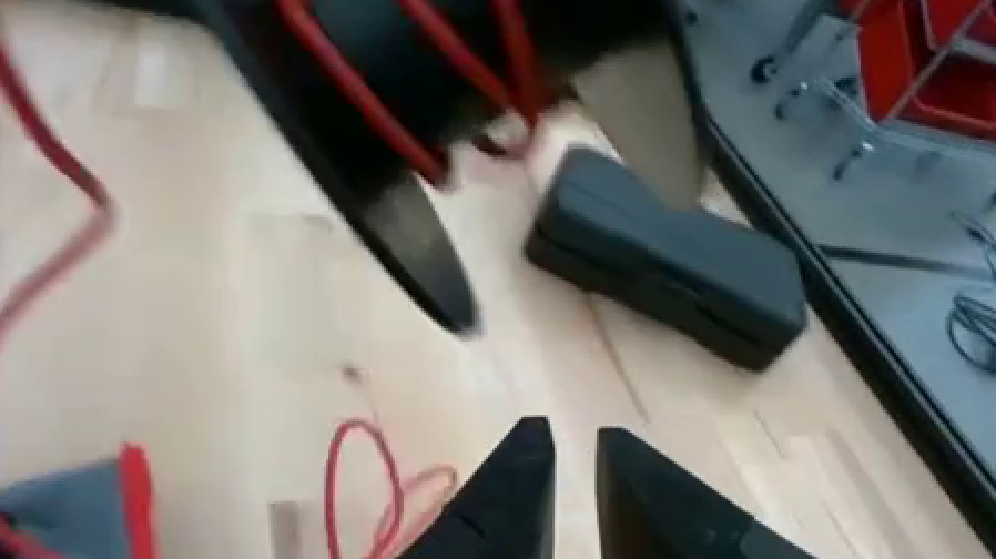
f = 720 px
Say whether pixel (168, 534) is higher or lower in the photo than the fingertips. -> lower
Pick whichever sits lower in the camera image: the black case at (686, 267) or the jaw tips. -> the jaw tips
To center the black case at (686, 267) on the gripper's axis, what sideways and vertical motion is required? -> 0.082 m right / 0.046 m down
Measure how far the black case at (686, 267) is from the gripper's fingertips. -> approximately 0.286 m
